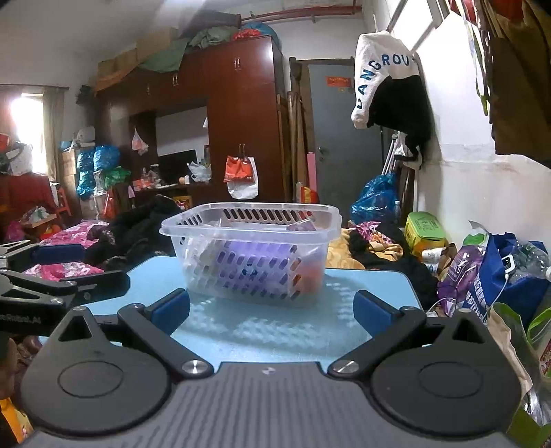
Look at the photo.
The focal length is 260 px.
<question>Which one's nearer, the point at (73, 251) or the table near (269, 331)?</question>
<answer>The point at (73, 251).</answer>
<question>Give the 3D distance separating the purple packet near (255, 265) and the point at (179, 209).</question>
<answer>4.5 feet.</answer>
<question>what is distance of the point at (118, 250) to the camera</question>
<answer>3.9 feet.</answer>
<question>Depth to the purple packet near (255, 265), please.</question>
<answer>1.2 feet.</answer>
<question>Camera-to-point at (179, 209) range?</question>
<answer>5.3 feet.</answer>
